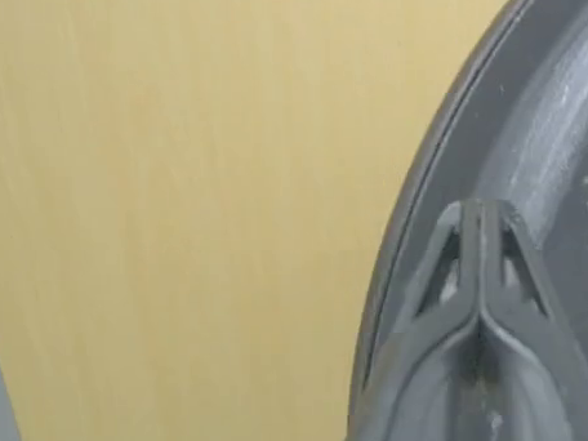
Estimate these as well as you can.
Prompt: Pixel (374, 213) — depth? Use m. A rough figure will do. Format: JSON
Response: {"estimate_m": 0.85}

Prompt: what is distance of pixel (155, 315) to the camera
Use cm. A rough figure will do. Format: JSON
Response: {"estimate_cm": 74}

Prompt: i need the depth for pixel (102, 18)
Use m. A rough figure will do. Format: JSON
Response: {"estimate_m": 0.65}

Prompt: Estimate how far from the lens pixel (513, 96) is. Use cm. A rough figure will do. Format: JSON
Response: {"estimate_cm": 18}

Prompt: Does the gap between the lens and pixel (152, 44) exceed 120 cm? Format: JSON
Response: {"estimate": false}

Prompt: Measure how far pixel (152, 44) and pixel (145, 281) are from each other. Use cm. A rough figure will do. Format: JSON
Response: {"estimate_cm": 24}

